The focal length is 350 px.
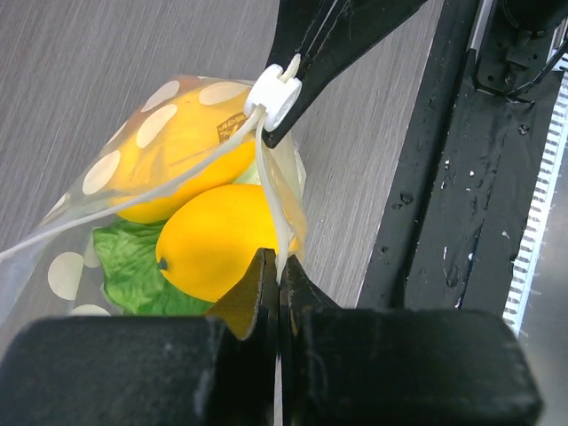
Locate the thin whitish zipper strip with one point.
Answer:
(269,191)

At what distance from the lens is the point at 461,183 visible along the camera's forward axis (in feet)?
1.19

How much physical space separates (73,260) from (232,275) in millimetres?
230

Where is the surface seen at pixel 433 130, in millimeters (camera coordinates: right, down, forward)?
(161, -91, 375)

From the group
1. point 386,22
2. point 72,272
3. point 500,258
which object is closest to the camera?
point 386,22

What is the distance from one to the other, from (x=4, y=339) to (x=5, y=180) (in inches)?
5.85

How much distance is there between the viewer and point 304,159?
1.154ft

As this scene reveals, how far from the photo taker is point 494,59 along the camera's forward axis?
0.37m

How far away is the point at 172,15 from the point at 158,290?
0.29m

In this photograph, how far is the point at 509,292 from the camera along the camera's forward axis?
13.91 inches

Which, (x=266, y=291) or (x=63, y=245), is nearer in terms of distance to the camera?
(x=266, y=291)

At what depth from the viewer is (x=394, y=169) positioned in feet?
1.18

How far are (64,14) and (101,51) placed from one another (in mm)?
53

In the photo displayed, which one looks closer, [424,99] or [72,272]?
[72,272]

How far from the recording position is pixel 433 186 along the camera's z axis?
36.2 cm

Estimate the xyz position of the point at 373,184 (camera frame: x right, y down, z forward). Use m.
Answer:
(0.090, -0.031, 0.356)

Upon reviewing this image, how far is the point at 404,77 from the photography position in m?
0.37

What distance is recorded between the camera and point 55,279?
0.32 meters
